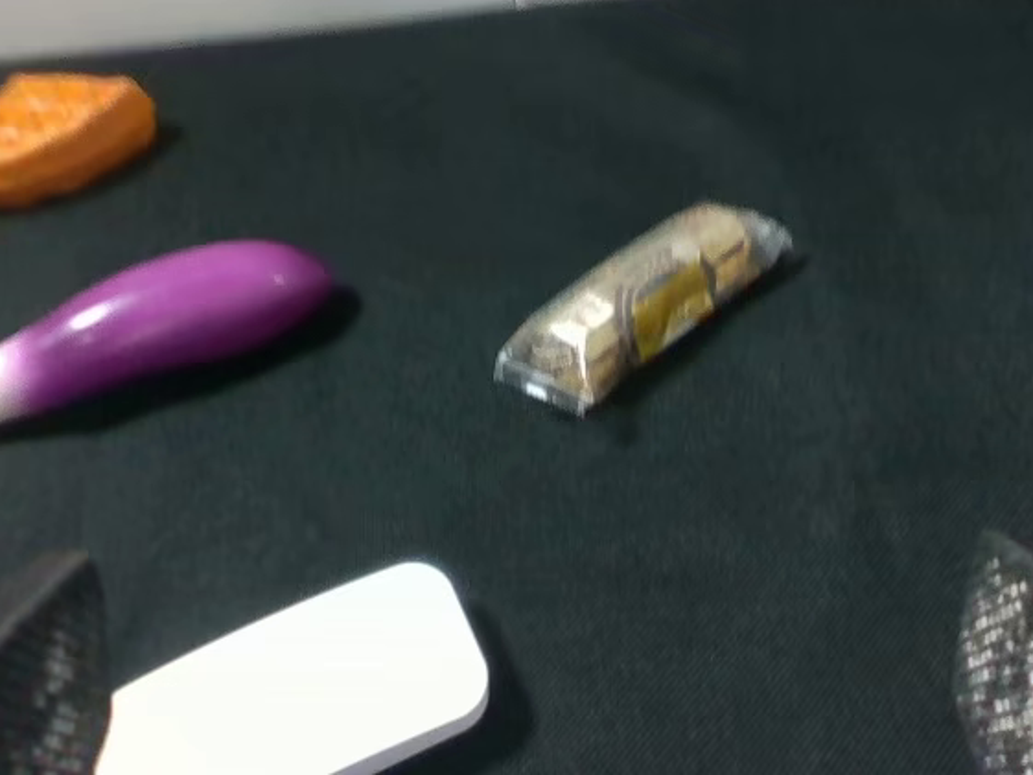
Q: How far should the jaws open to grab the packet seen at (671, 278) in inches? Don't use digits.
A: two inches
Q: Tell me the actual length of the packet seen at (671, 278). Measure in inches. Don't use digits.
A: five inches
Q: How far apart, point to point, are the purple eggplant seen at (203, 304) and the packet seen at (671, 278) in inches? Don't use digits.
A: eight inches
